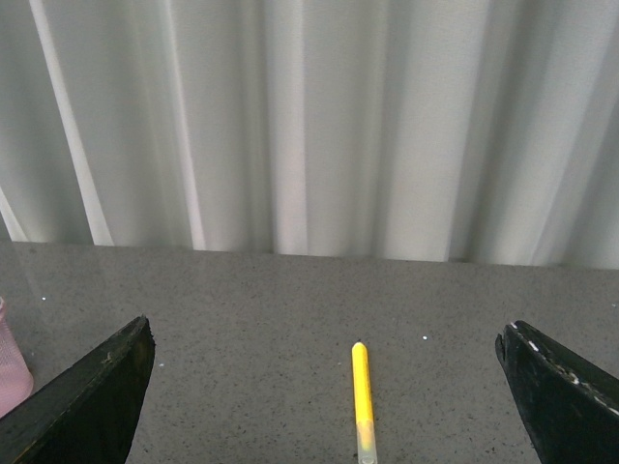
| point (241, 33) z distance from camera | 21.1 inches |
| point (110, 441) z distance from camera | 3.1 inches |
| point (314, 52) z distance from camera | 20.1 inches |
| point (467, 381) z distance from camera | 17.1 inches |
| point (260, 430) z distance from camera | 14.9 inches |
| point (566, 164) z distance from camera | 21.8 inches |
